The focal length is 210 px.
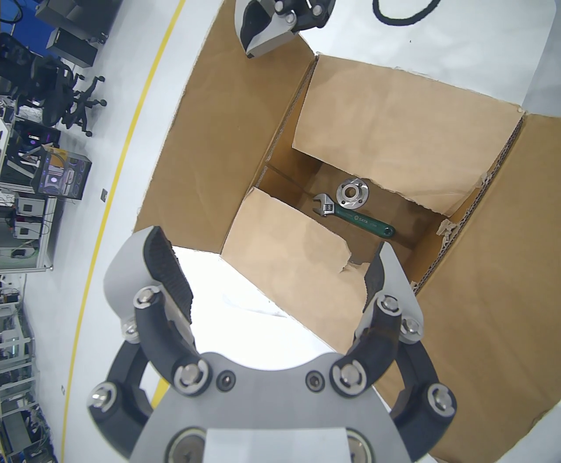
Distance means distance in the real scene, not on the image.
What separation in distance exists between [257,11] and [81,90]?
12.225 ft

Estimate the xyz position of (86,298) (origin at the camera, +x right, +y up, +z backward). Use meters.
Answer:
(-1.905, -0.676, -2.040)

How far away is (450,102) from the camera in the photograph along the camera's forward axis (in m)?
0.194

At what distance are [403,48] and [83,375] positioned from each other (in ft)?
10.959

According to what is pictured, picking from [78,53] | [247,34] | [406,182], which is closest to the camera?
[247,34]

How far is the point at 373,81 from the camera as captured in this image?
0.234m

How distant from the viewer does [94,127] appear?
86.10 inches

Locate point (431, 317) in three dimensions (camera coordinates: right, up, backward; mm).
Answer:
(163, -87, -207)

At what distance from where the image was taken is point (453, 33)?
315 millimetres

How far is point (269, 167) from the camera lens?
12.15 inches

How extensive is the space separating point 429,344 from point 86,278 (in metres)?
2.803

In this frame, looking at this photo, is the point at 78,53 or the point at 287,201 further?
the point at 78,53

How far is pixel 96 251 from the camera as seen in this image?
198.3cm

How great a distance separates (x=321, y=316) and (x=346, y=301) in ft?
0.120

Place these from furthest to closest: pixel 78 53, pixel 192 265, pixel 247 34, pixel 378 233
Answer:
pixel 78 53, pixel 192 265, pixel 378 233, pixel 247 34

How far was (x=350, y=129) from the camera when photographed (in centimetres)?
26.0

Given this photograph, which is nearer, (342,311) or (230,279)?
(342,311)

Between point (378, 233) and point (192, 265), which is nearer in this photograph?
point (378, 233)

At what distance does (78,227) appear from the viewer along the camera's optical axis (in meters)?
2.193

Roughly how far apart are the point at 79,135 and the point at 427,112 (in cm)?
344.3

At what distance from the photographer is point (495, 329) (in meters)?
0.180

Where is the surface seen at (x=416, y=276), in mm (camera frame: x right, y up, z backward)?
(166, -50, -236)

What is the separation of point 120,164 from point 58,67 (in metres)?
1.337
